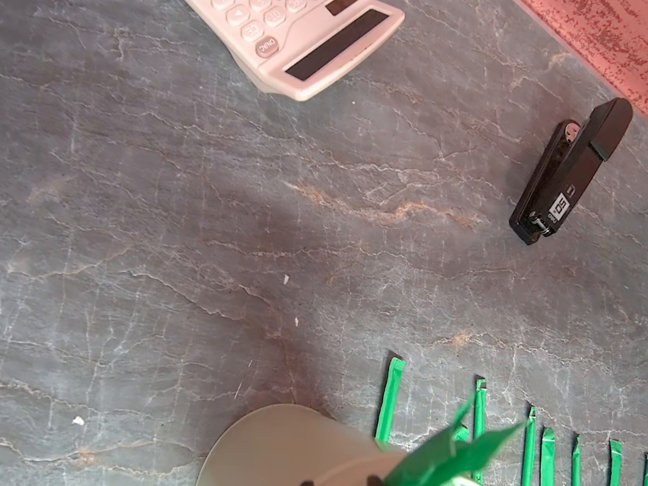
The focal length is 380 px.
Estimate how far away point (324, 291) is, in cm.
28.2
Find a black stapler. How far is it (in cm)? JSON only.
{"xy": [580, 146], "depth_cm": 35.3}
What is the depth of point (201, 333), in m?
0.245
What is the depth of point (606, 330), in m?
0.396
